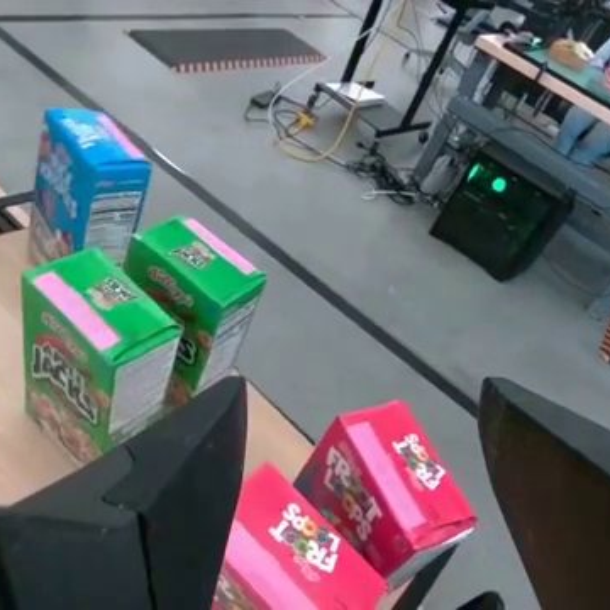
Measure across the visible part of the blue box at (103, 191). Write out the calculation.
Real size ~ 7.7 cm
Edges: (36, 184), (144, 196)
Apparent size = sqrt((144 - 36)**2 + (196 - 184)**2) = 109 px
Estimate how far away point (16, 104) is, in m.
2.50
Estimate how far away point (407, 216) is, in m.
3.06
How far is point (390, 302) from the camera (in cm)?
241.8
